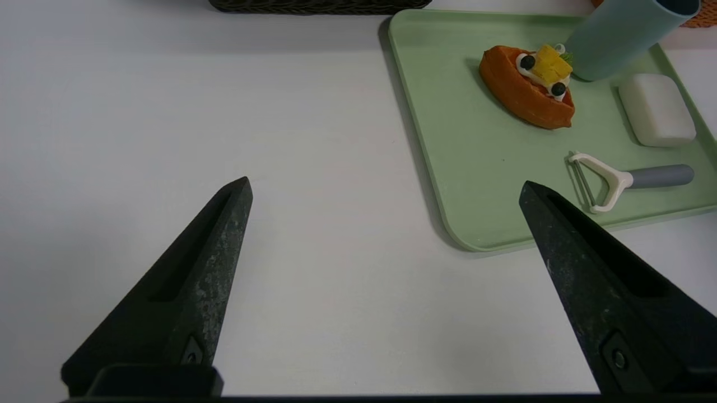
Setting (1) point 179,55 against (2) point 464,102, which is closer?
(1) point 179,55

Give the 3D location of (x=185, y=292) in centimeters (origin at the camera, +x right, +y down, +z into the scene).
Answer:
(-3.7, 1.9, 7.8)

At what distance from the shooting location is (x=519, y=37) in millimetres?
428

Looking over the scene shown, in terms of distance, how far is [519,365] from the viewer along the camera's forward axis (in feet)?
0.94

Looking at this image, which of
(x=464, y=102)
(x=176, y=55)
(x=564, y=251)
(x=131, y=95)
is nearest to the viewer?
(x=564, y=251)

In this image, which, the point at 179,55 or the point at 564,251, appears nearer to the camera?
the point at 564,251

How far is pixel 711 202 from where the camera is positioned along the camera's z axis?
401mm

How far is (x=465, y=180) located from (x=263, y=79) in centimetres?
20.8

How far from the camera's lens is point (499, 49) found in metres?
0.36

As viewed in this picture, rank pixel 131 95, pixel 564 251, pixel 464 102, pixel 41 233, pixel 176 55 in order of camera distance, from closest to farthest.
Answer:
1. pixel 564 251
2. pixel 41 233
3. pixel 131 95
4. pixel 176 55
5. pixel 464 102

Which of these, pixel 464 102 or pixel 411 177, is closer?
pixel 411 177

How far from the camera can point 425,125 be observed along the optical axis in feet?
1.14

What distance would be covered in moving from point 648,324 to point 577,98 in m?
0.42

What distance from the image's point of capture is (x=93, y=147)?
0.27 meters

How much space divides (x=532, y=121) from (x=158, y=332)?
38.9 centimetres

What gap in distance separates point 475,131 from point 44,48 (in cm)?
38.4

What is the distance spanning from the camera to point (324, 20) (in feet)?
1.22

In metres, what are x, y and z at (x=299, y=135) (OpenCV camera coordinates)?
(-0.051, -0.060, 0.317)

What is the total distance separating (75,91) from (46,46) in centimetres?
5.1

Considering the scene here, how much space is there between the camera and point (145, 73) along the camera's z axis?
305mm

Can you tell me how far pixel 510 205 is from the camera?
33.8 centimetres

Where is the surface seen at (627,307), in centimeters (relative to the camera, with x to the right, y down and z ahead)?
(5.8, 2.2, 7.7)

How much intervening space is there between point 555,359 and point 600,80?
1.102 feet
